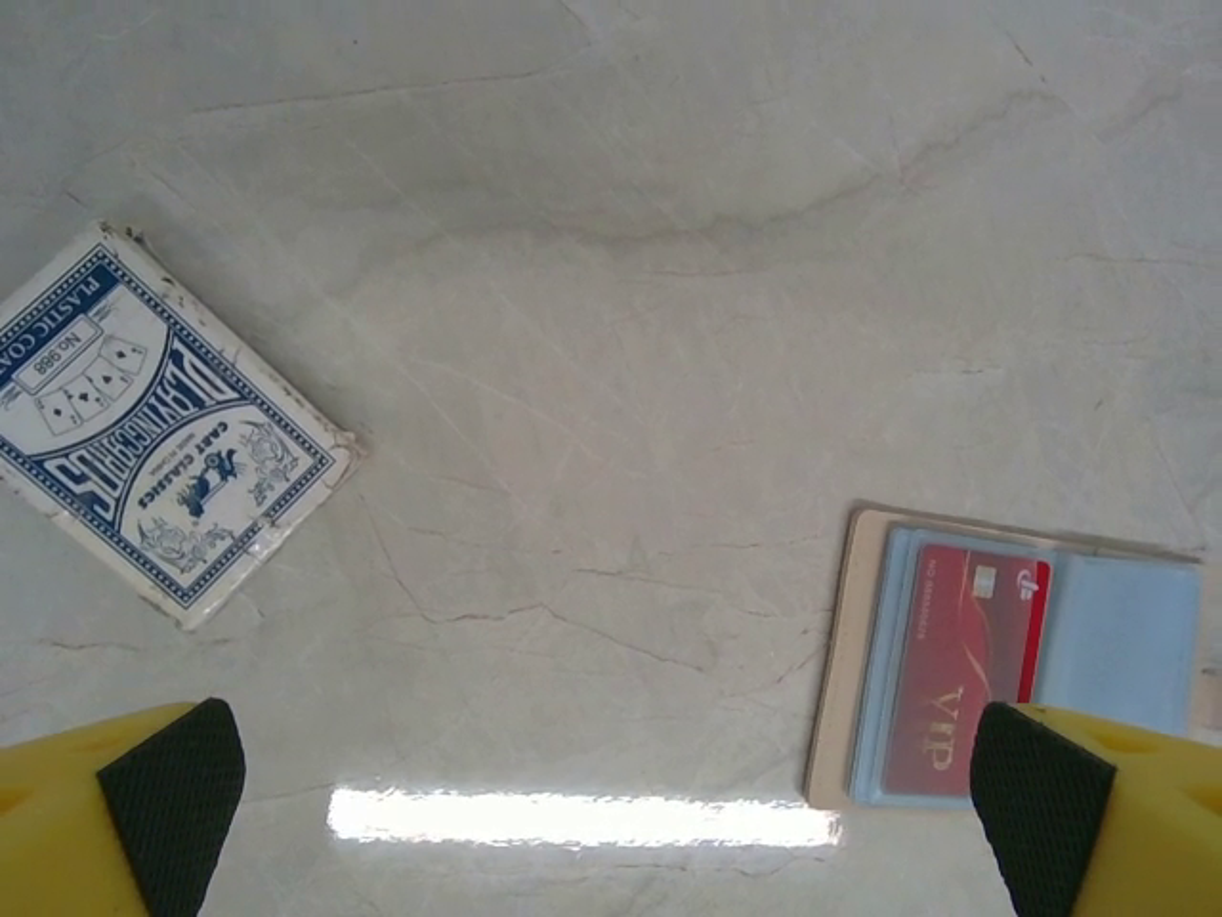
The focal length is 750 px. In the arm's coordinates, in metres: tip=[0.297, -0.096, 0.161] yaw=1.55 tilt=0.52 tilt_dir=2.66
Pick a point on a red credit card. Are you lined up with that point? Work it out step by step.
Red credit card: pixel (978, 602)
Going straight down, the gripper lands at: (489, 577)
Gap right in the image ≈ 0.168 m
Gap up in the image ≈ -0.016 m
Image right, in the arm's axes = (cos(yaw), sin(yaw)) = (cos(1.55), sin(1.55)) = (0.021, 1.000)
Image up, in the arm's axes = (-sin(yaw), cos(yaw)) = (-1.000, 0.021)
Move = gap right · image right + gap up · image up = 0.168 · (0.021, 1.000) + (-0.016) · (-1.000, 0.021) = (0.020, 0.168) m
New position = tip + move = (0.297, -0.096) + (0.020, 0.168) = (0.317, 0.072) m
Distance to move = √(0.020² + 0.168²) = 0.169 m
Lined up (within 0.02 m)? 0.169 ≥ 0.02, so no
